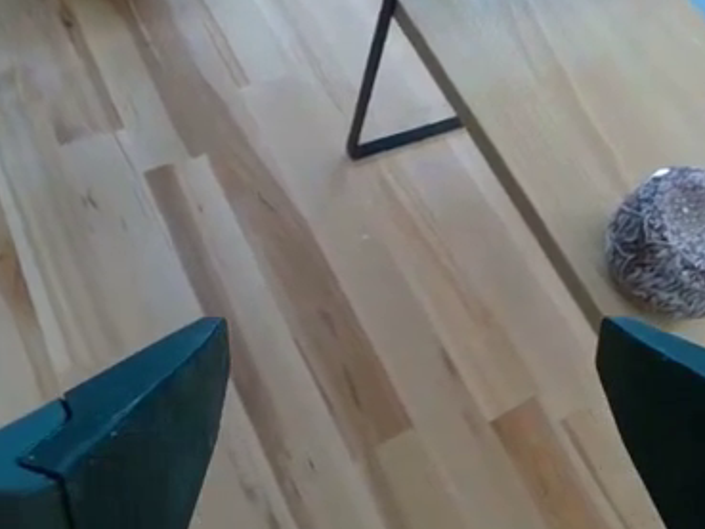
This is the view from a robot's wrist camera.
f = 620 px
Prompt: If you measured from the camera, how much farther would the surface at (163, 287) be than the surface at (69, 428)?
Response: Estimated 12.6 inches.

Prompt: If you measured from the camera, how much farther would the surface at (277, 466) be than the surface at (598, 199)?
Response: Estimated 2.4 inches.

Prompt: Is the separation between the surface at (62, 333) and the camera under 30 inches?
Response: yes

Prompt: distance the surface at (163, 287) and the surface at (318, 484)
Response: About 5.9 inches, straight-line.

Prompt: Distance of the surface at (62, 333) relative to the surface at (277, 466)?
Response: Around 5.8 inches.

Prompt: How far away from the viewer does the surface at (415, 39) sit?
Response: About 12.9 inches from the camera.

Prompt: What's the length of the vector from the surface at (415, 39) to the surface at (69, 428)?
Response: Straight line: 11.9 inches.

